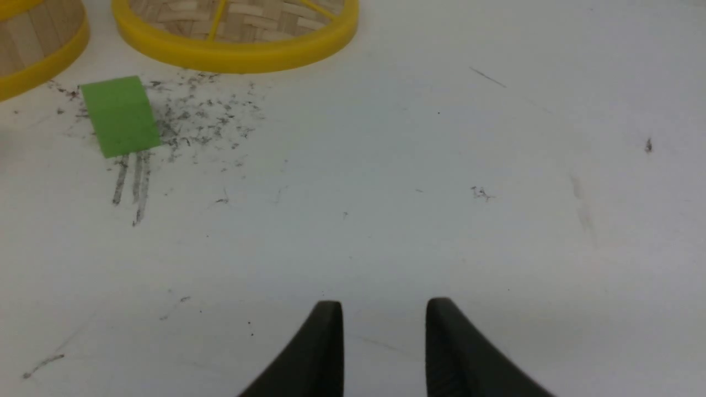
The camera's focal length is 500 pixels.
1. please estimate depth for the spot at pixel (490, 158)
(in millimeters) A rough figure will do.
I'd say 302 mm.
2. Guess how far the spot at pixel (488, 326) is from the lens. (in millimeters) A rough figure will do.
Depth: 223 mm.
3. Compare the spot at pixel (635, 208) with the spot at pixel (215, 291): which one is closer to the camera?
It's the spot at pixel (215, 291).
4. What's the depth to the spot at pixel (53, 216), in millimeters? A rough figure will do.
247 mm.
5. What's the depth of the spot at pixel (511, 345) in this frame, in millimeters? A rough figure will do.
Depth: 218 mm.
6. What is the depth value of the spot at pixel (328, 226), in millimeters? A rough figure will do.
255 mm.
